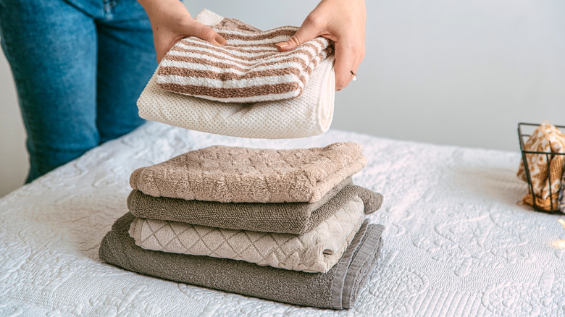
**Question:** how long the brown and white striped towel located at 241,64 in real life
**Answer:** ~8.8 inches

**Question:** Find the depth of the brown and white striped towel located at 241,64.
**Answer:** ~33.5 inches

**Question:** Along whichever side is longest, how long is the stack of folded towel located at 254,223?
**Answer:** ~13.5 inches

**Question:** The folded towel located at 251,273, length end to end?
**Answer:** ~13.7 inches

